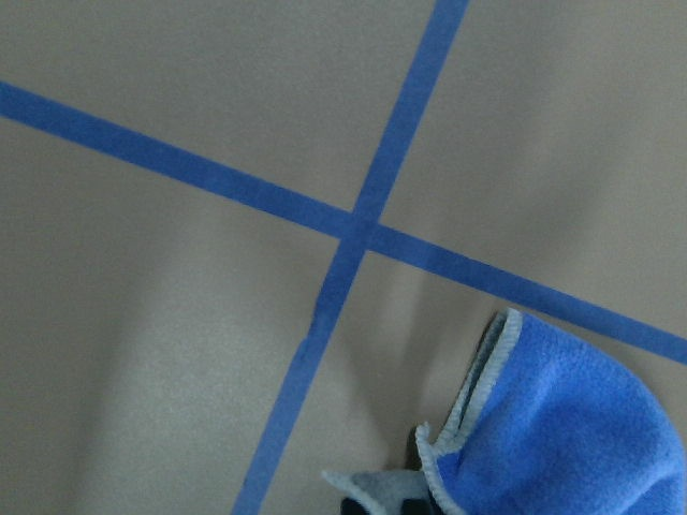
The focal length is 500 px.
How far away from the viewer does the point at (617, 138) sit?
Close to 7.0 inches.
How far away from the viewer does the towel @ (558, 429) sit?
Close to 6.9 inches.
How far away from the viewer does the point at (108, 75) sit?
Close to 6.1 inches.
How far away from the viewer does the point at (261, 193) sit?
Close to 6.6 inches.
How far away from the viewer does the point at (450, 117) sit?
Close to 6.7 inches.
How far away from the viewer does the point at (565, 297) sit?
Close to 7.5 inches.
